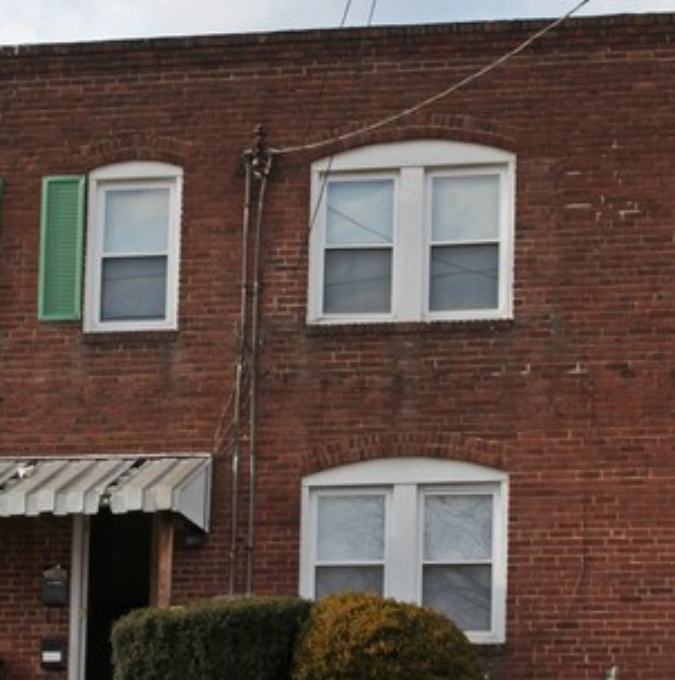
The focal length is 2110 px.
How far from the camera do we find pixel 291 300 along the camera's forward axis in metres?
19.4

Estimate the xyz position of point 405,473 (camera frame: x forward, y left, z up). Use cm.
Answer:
(1903, -61, -120)

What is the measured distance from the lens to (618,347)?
18.8 meters

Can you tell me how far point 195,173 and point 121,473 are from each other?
2.95m

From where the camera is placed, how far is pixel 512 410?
18891 millimetres

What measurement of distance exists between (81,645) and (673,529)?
218 inches

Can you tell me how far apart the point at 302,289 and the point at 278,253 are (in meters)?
0.41

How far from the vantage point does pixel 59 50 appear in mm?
19980

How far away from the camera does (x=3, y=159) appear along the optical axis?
20.1 m

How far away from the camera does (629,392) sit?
1875 centimetres

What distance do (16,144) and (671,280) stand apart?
6.28 meters

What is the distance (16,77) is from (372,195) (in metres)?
3.59

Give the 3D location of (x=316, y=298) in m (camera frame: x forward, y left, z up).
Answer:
(19.47, 0.20, 0.38)

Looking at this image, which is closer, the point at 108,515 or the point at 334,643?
the point at 334,643

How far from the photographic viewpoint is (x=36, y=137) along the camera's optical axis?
65.7ft

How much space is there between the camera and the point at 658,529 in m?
18.5

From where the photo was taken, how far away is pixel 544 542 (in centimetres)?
1869

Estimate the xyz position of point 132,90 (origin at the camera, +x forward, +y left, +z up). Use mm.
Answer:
(19887, 1920, 2336)

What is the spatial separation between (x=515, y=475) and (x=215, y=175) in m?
3.95
